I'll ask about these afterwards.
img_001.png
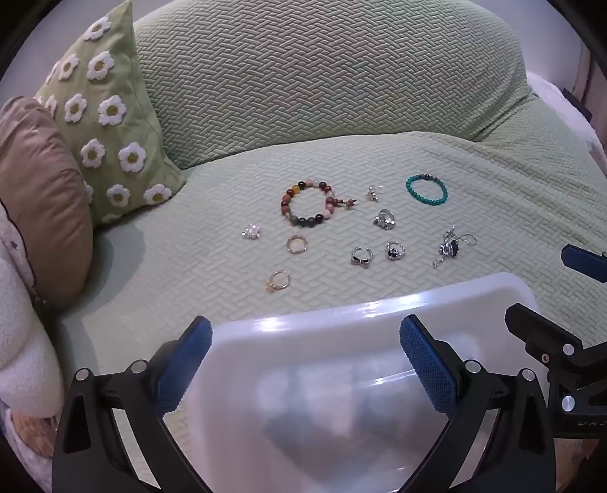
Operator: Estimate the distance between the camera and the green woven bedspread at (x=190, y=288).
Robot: Close to 24.3cm.
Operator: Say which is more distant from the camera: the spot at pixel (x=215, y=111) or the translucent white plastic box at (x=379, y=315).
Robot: I think the spot at pixel (x=215, y=111).
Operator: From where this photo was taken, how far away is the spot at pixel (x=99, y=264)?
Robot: Maybe 28.0cm.
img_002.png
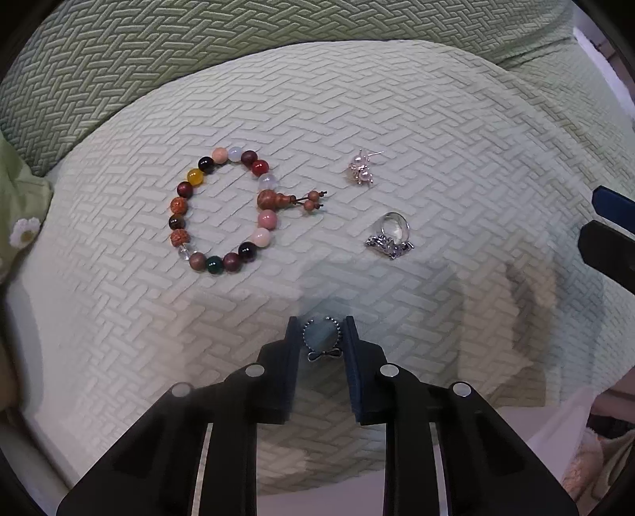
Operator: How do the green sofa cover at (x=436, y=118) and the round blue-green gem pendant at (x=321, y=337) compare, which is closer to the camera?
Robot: It's the round blue-green gem pendant.
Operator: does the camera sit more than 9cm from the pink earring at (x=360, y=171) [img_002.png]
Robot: yes
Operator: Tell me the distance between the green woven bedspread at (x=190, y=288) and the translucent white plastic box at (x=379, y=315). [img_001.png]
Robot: roughly 20.1cm
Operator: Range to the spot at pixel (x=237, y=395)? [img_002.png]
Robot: About 6.6cm.
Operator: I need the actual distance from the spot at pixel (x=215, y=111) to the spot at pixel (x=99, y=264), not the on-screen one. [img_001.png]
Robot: Just about 31.6cm.
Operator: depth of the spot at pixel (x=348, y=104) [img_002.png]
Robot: The camera is 14.3cm from the spot at pixel (x=348, y=104).
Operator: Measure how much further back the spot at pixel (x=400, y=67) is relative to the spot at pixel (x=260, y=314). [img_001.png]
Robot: Approximately 4.8cm.
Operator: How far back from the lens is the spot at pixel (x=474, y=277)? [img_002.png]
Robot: 13.0cm from the camera.
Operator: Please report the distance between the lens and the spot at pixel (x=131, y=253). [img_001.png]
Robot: Depth: 28.3cm.
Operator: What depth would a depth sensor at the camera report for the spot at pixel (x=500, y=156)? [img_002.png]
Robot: It's 14.4cm away.
